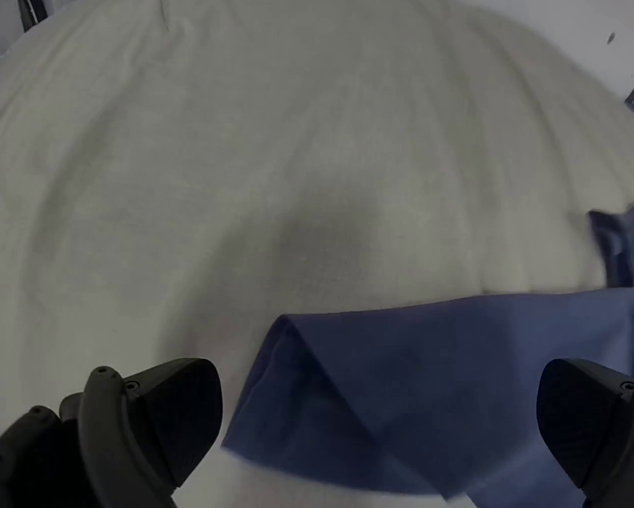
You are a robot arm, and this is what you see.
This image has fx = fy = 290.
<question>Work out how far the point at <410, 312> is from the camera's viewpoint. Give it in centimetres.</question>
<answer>12 centimetres.</answer>
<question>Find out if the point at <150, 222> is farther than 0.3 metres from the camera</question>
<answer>No.</answer>
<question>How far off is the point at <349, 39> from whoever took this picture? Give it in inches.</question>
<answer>9 inches.</answer>
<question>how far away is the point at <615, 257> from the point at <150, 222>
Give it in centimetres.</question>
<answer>31 centimetres.</answer>
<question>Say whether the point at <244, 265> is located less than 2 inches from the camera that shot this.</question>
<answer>No.</answer>
